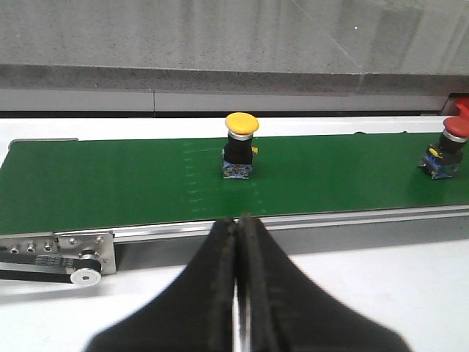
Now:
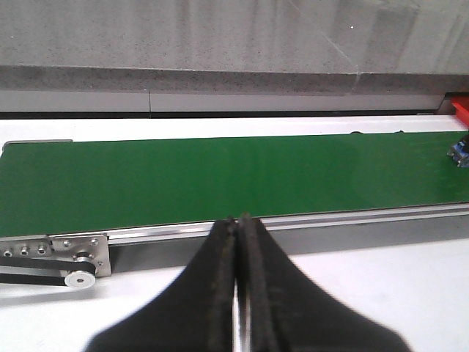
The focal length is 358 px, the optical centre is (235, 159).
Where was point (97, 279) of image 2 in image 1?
[102, 276]
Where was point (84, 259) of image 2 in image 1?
[90, 256]
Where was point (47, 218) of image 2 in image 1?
[53, 216]
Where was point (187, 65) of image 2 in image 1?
[192, 65]
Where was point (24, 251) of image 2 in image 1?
[30, 248]
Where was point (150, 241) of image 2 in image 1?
[154, 239]
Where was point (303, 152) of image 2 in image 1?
[307, 152]
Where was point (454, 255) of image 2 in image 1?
[457, 256]
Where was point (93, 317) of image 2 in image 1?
[98, 314]
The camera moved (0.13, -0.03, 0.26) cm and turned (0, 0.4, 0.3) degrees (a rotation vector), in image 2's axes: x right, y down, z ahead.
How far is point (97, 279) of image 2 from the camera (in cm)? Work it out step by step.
In image 1: (102, 276)
Lens distortion: small
With the camera's turn undone = (102, 276) rotated by (0, -0.4, -0.3) degrees = (100, 277)
Disparity in x = 100 - 97 = 3 px, too small to triangulate
Estimated depth ≈ 39.0 cm
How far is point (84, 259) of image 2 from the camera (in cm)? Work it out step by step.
In image 1: (90, 256)
Lens distortion: small
With the camera's turn undone = (90, 256) rotated by (0, -0.4, -0.3) degrees = (88, 257)
Disparity in x = 88 - 84 = 4 px, too small to triangulate
Estimated depth ≈ 35.8 cm
